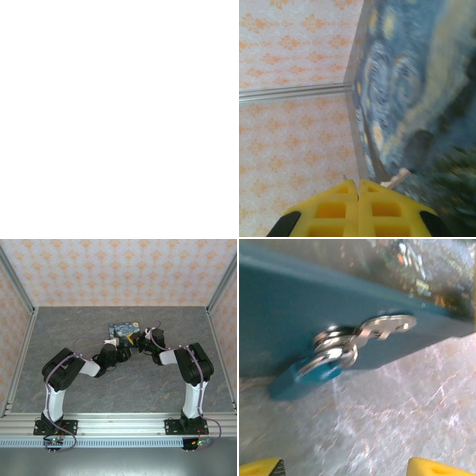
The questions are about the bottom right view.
Does the hand have to go higher or lower in its camera image to point at the metal hasp near x=387, y=324? Use a full sentence.

To aim directly at the metal hasp near x=387, y=324, the end effector must shift, in its own camera frame, up.

What is the padlock near x=305, y=379's position relative to the fingertips, in the tool frame (cm)? Roughly is fine. Use a full sentence.

My fingers reach the padlock near x=305, y=379 once I move 2 cm left, 3 cm up and 2 cm forward.

If the gripper were to line up with the metal hasp near x=387, y=324, would it shift left or right? Use a full sentence.

The lateral correction needed for the metal hasp near x=387, y=324 is to the right.

